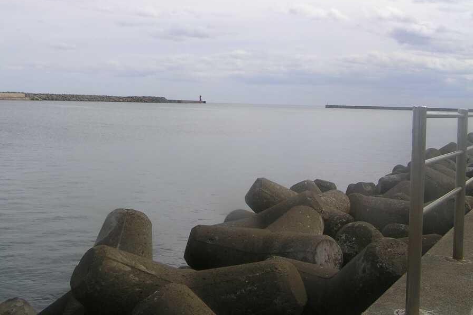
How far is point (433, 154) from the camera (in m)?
12.477
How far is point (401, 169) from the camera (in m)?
13.152
